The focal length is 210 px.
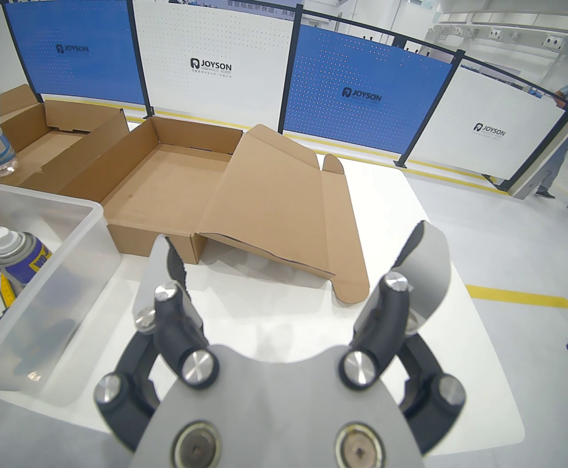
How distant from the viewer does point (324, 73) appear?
1.914m

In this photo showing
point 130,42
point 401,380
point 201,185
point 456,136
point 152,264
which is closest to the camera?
point 152,264

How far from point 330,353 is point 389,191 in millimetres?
536

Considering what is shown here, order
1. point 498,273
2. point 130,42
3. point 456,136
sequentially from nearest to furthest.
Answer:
point 498,273 → point 130,42 → point 456,136

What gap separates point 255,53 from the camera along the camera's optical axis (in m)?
1.852

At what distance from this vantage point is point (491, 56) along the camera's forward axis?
201.9 centimetres

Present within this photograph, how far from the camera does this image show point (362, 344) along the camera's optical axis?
0.214 ft

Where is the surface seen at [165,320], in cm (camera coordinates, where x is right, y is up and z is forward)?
(-4.0, -3.3, 7.2)

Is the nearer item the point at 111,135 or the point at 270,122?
the point at 111,135

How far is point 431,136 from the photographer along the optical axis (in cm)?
217.7

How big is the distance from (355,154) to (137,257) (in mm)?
2439

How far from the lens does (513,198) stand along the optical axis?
7.496 ft

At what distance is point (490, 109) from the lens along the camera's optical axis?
189.8cm

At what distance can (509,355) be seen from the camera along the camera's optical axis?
3.383ft

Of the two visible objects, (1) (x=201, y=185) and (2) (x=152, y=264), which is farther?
(1) (x=201, y=185)

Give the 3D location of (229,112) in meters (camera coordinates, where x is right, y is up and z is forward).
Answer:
(-0.567, 1.217, 2.243)

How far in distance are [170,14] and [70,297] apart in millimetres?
2517

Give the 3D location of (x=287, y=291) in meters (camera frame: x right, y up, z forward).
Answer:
(0.008, -0.094, 0.304)

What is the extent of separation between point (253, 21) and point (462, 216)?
2.484 m

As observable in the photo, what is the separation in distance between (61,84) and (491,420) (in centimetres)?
381.0

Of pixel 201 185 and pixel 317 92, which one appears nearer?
pixel 201 185

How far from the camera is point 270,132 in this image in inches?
19.66

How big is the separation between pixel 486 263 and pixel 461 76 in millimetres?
1653
